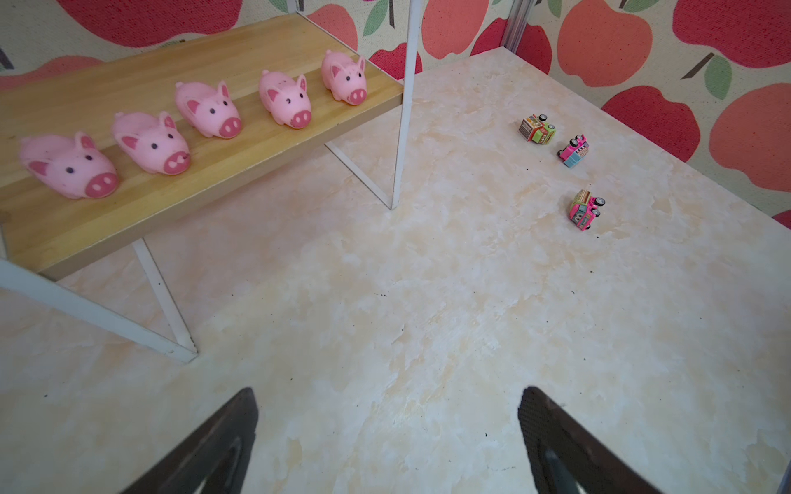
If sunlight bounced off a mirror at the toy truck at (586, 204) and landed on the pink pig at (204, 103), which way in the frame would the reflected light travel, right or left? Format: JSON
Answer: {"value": "left"}
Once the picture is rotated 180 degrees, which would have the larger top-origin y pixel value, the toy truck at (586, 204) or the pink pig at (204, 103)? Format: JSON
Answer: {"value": "the pink pig"}
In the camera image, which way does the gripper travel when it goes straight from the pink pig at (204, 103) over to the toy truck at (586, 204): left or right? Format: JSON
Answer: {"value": "right"}
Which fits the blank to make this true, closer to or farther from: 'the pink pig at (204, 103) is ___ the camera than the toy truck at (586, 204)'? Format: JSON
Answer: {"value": "closer to"}
